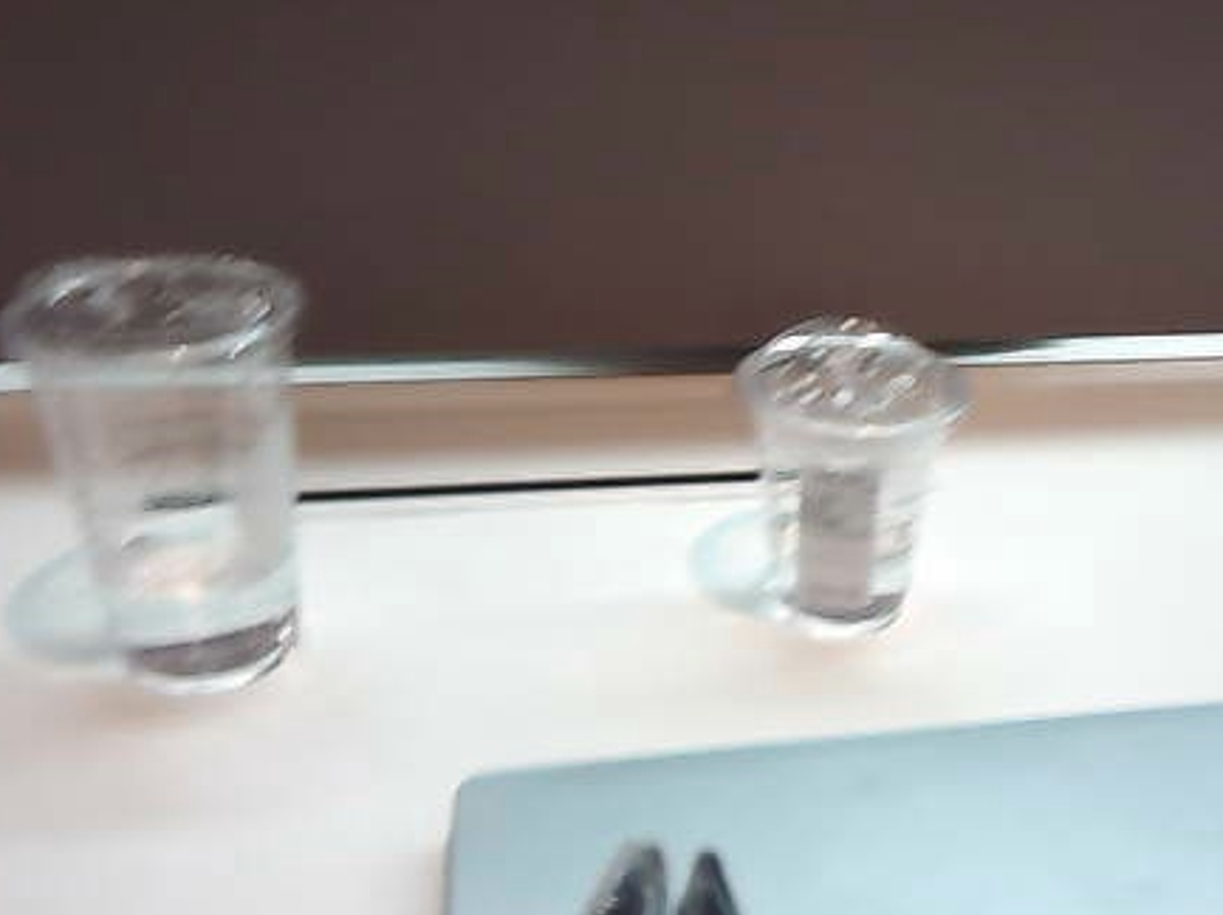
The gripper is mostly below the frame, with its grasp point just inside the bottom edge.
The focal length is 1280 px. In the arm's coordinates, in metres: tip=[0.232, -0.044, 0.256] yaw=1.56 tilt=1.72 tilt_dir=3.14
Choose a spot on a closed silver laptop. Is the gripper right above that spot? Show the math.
Closed silver laptop: at (1148, 828)
Where the gripper would land: below the image
Error right in the image ≈ 0.123 m
Error up in the image ≈ 0.262 m
Image right, in the arm's axes = (cos(yaw), sin(yaw)) = (cos(1.56), sin(1.56)) = (0.011, 1.000)
Image up, in the arm's axes = (-sin(yaw), cos(yaw)) = (-1.000, 0.011)
Move = error right × image right + error up × image up = 0.123 × (0.011, 1.000) + 0.262 × (-1.000, 0.011) = (-0.261, 0.126) m
New position = tip + move = (0.232, -0.044) + (-0.261, 0.126) = (-0.029, 0.082) m
Length of the move = √((-0.261)² + 0.126²) = 0.290 m
Lined up (within 0.02 m)? 0.290 ≥ 0.02, so no
